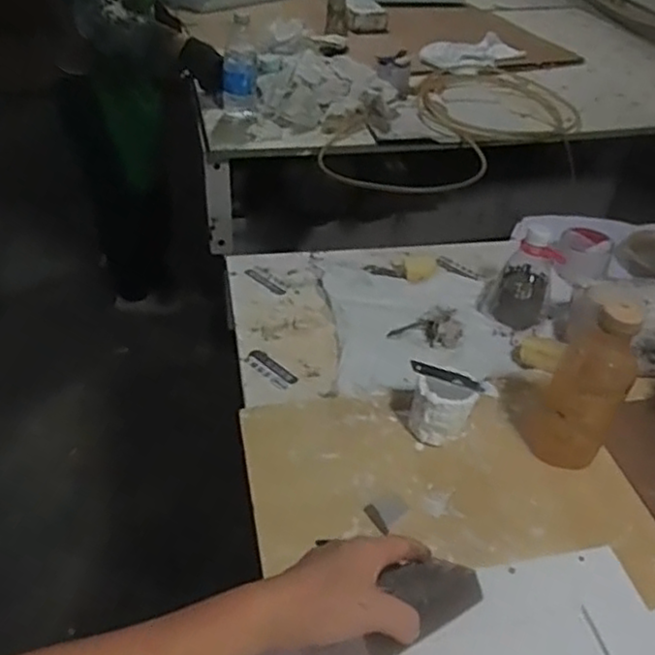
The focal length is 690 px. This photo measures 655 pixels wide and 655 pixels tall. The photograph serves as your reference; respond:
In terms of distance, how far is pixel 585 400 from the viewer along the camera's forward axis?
0.689 m

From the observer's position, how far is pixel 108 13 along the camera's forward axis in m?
1.467

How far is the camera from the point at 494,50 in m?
1.865

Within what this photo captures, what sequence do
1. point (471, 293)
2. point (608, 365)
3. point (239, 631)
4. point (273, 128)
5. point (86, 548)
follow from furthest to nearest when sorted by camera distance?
point (86, 548) → point (273, 128) → point (471, 293) → point (608, 365) → point (239, 631)

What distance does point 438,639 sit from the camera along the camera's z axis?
20.71 inches

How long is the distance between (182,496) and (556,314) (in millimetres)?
1430

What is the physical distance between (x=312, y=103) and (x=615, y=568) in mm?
1156

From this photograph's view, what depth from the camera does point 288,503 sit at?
695mm

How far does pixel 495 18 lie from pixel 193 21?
0.947 metres

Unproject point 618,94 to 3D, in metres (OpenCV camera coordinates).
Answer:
(0.735, -0.588, 1.729)

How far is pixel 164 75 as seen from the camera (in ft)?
5.994

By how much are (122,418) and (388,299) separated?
125.8cm

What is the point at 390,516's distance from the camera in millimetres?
688

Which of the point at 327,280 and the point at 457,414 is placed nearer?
the point at 457,414

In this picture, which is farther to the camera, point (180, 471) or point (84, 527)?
point (180, 471)

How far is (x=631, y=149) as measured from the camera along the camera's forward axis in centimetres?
196.9

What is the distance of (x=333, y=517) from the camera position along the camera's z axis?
0.693m

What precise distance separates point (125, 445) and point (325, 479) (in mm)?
1406

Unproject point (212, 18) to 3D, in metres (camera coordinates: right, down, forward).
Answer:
(-0.340, -0.915, 2.051)

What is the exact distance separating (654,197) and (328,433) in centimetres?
158.0

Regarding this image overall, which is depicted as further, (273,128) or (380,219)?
(380,219)

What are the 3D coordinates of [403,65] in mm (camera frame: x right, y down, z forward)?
(183, -628, 1650)

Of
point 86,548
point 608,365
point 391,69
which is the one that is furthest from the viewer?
point 86,548
